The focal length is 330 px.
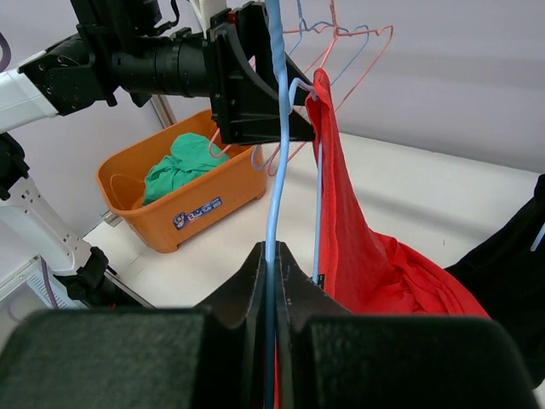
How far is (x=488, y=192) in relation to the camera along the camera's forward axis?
0.75 m

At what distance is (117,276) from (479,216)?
822 mm

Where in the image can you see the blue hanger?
(274, 153)

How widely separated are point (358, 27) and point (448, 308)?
66.3 centimetres

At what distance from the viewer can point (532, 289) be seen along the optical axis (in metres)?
0.51

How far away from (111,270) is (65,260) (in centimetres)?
19.8

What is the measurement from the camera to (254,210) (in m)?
0.84

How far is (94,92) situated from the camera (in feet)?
1.07

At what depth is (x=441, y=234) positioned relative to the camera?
2.273ft

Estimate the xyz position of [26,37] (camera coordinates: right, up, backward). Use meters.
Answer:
(-0.531, 0.368, -0.710)

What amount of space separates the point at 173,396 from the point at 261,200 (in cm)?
83.8

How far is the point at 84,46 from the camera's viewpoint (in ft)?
1.01

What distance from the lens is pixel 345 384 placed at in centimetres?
2.9

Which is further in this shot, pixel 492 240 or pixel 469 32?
pixel 469 32

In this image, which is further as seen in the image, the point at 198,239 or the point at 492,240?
the point at 198,239

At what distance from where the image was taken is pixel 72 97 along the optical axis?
0.34m

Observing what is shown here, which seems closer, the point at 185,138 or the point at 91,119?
the point at 185,138

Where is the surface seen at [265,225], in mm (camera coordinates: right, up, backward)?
(-20, -40, -802)
